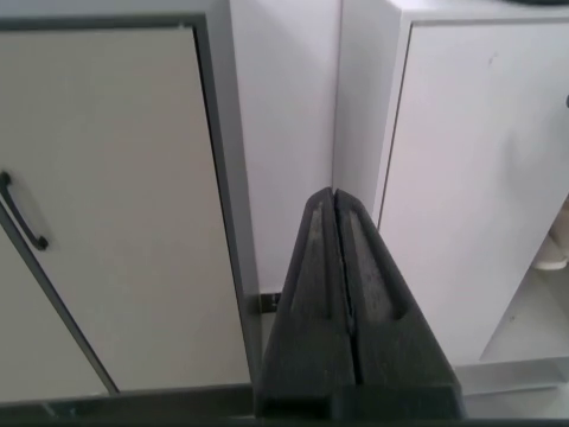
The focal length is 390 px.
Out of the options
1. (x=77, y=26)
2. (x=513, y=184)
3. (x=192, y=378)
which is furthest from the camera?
(x=192, y=378)

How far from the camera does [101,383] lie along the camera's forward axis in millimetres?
647

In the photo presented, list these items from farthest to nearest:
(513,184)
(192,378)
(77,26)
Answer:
(192,378)
(513,184)
(77,26)

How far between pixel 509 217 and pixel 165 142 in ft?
1.399

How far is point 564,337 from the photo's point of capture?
741 mm

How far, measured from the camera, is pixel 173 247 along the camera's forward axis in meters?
0.480

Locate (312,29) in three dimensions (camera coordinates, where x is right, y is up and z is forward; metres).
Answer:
(0.042, 0.273, 0.576)

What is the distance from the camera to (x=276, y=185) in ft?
2.468

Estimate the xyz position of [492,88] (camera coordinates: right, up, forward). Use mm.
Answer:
(209, 125, 379)

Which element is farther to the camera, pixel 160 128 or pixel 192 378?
pixel 192 378

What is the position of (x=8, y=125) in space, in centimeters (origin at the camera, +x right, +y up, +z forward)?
(-25.6, 8.2, 37.2)

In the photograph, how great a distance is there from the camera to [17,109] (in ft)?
1.194

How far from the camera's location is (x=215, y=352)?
2.043 feet

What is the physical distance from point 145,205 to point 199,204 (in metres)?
0.059

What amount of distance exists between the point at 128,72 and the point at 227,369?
0.494 metres

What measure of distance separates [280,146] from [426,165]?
325 mm

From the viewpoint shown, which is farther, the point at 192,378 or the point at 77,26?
the point at 192,378

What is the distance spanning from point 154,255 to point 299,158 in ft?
1.099

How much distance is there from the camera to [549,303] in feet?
2.627

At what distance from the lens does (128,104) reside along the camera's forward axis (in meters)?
0.369

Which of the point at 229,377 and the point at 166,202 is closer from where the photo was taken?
the point at 166,202

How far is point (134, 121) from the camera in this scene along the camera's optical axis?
37.9 cm

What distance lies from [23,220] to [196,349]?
31.1 cm
